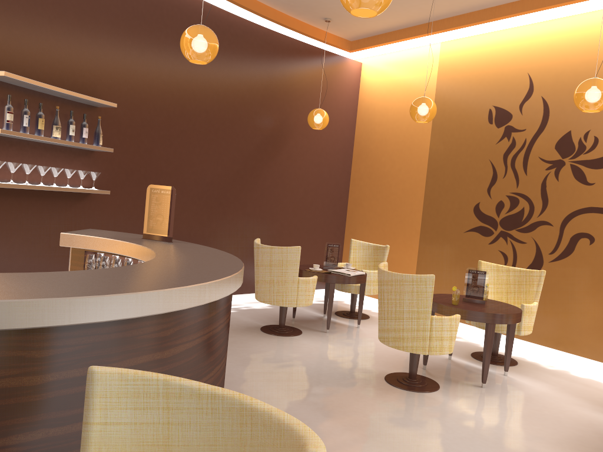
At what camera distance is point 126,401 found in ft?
4.61

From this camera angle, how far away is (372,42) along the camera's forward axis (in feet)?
25.2

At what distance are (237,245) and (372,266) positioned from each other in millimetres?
1896

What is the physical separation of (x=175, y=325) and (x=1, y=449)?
29.6 inches

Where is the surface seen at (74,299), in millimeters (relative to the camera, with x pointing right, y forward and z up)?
(-789, 1814, -257)

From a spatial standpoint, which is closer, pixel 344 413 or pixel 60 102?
pixel 344 413

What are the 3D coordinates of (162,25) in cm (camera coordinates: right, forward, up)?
(-157, 590, 227)

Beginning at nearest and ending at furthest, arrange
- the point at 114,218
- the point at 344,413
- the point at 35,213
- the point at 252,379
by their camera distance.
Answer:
the point at 344,413, the point at 252,379, the point at 35,213, the point at 114,218

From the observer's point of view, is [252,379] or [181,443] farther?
[252,379]

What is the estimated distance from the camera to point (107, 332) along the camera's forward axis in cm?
197

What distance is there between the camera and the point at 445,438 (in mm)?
3523

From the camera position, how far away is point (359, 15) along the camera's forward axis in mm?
2789

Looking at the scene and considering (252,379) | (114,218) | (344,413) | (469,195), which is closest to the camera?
(344,413)

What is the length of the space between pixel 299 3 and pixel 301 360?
448cm

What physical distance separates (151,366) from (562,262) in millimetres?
5155

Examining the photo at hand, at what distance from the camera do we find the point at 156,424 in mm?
1414

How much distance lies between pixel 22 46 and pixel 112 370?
13.3 feet

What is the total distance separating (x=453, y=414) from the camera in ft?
13.0

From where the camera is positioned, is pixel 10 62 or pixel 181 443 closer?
pixel 181 443

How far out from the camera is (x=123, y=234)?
412cm

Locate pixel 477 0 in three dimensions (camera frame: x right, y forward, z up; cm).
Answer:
(204, 607, 262)

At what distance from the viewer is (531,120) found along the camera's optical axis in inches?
245

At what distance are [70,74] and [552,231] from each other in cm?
538
